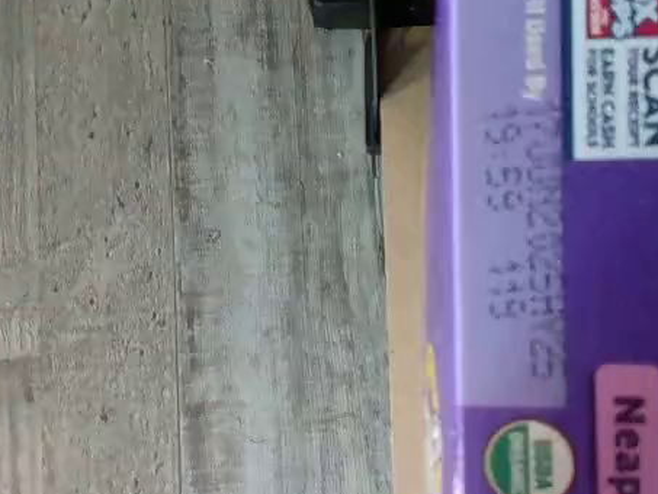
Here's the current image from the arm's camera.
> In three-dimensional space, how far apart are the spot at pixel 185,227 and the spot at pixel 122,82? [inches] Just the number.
2.7
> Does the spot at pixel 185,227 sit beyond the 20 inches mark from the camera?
no
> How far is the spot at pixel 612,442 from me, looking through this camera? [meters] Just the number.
0.096
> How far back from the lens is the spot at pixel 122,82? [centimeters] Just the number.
38.3
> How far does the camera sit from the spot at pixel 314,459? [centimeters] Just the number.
36.9
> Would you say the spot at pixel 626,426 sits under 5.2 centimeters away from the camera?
no
